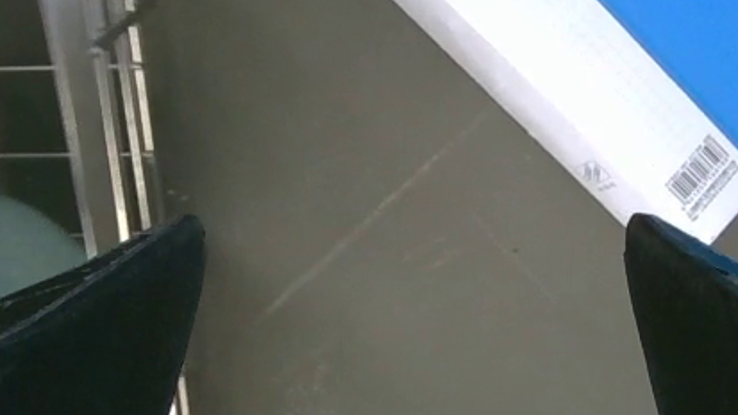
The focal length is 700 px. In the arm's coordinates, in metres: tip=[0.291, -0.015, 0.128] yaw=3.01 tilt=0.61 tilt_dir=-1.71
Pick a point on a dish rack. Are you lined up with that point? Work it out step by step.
Dish rack: at (0, 9)
Where the gripper would land, going straight down: (416, 105)
Gap right in the image ≈ -0.146 m
Gap up in the image ≈ 0.034 m
Image right, in the arm's axes = (cos(yaw), sin(yaw)) = (cos(3.01), sin(3.01)) = (-0.991, 0.131)
Image up, in the arm's axes = (-sin(yaw), cos(yaw)) = (-0.131, -0.991)
Move = gap right × image right + gap up × image up = -0.146 × (-0.991, 0.131) + 0.034 × (-0.131, -0.991) = (0.140, -0.053) m
Target = tip + move = (0.291, -0.015) + (0.140, -0.053) = (0.431, -0.068) m
Length of the move = √(0.140² + (-0.053)²) = 0.150 m
Lined up (within 0.02 m)? 0.150 ≥ 0.02, so no
